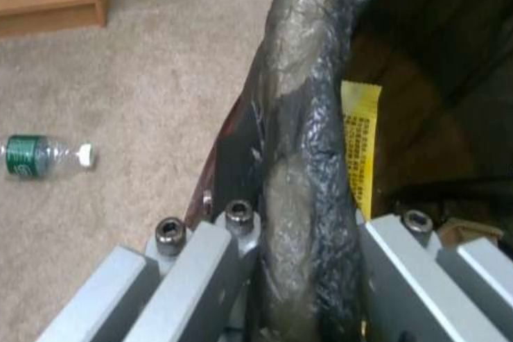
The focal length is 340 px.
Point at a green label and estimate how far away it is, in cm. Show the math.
Position in the image: (21, 146)
Opposite edges: (6, 154), (35, 156)
Size in pixels = sqrt((35 - 6)^2 + (156 - 154)^2) = 29 px
Physical size ≈ 5.2 cm
Distance from the camera = focal length * physical size / size in pixels = 340 * 5.2 / 29 = 61.0 cm
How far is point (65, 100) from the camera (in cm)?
73.7
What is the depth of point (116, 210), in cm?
58.2
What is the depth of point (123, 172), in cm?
62.8
